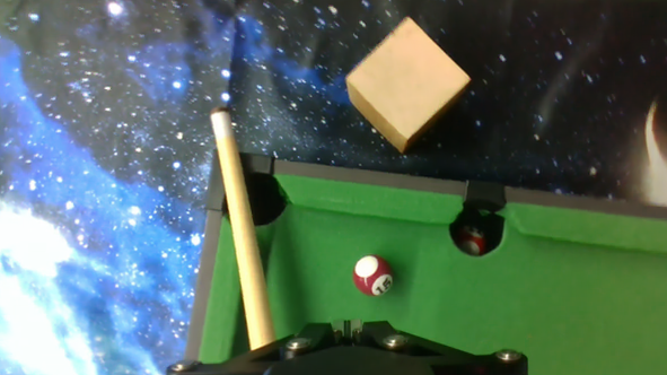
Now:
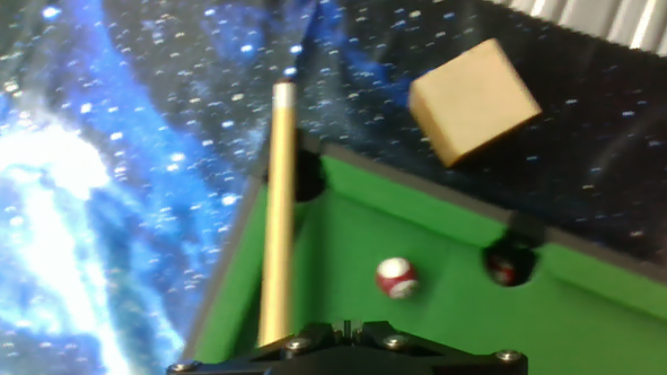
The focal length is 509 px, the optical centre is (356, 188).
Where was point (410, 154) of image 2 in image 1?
[363, 148]
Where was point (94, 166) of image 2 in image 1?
[54, 241]
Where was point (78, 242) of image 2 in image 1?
[55, 319]
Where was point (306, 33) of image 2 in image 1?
[232, 55]
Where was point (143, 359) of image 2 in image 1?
out of view
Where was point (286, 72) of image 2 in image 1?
[222, 99]
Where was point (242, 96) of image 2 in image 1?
[184, 134]
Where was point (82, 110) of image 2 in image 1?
[30, 187]
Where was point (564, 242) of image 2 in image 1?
[523, 199]
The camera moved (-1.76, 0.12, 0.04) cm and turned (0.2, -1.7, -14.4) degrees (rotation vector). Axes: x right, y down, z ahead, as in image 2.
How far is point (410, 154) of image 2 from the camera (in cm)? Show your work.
Same point in image 1: (363, 148)
Lens distortion: small
Corrected for the turn = (363, 148) rotated by (-0.2, 1.7, 14.4) degrees = (387, 155)
Shift in x = 387 - 410 = -23 px
Pixels from centre = 387 - 356 = 31 px
Depth = (focal length · move right - pixels from centre · move ahead) / shift = (509 · (-1.76) - 31 · 0.04) / (-23) = (-895.84 - 1.24) / (-23) = -897.08 / (-23) = 39.0 cm
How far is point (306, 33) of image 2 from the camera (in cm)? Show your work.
Same point in image 1: (232, 55)
Lens distortion: small
Corrected for the turn = (232, 55) rotated by (-0.2, 1.7, 14.4) degrees = (284, 33)
Shift in x = 284 - 306 = -22 px
Pixels from centre = 284 - 356 = -72 px
Depth = (focal length · move right - pixels from centre · move ahead) / shift = (509 · (-1.76) - (-72) · 0.04) / (-22) = (-895.84 - (-2.88)) / (-22) = -892.96 / (-22) = 40.6 cm
